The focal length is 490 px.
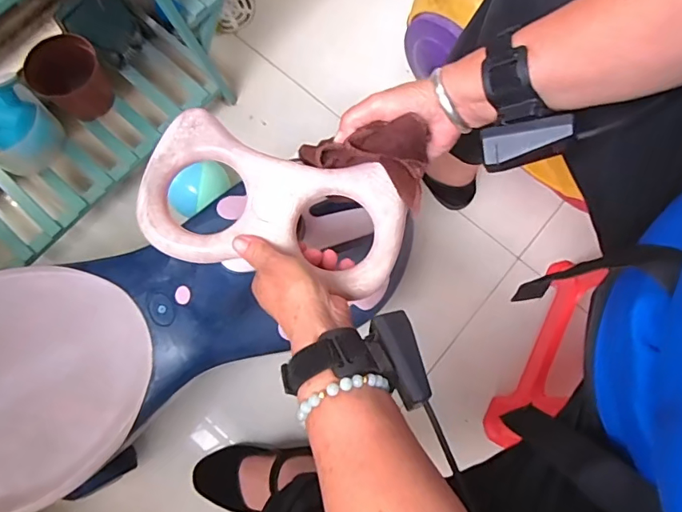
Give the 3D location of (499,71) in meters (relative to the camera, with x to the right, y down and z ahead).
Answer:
(0.119, -0.138, 0.367)

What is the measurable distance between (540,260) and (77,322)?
690mm

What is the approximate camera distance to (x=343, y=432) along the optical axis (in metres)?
0.297

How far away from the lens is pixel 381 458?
28.7 centimetres

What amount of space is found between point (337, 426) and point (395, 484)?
0.154ft

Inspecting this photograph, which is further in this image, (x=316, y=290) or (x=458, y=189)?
(x=458, y=189)

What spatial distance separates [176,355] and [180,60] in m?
0.547

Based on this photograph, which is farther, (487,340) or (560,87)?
(487,340)

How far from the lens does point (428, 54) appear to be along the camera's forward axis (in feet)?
2.584

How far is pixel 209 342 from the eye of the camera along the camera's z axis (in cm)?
58.0

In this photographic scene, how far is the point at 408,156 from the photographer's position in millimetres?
423

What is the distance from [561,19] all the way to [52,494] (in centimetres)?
65.1

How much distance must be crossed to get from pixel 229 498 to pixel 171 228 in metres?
0.476

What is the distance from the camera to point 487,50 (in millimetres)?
384

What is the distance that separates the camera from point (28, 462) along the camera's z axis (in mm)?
533

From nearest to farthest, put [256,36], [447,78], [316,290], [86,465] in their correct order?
[316,290] < [447,78] < [86,465] < [256,36]

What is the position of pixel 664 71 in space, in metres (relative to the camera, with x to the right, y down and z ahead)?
(0.212, -0.120, 0.320)

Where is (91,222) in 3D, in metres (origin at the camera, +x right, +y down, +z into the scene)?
(-0.437, -0.059, 0.857)

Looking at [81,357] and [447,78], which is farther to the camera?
[81,357]

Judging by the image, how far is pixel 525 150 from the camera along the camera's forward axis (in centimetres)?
37.9

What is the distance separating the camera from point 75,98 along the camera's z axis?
0.722 meters

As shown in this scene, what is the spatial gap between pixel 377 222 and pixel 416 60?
19.80 inches

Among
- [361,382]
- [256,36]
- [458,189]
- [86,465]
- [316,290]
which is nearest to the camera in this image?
[361,382]
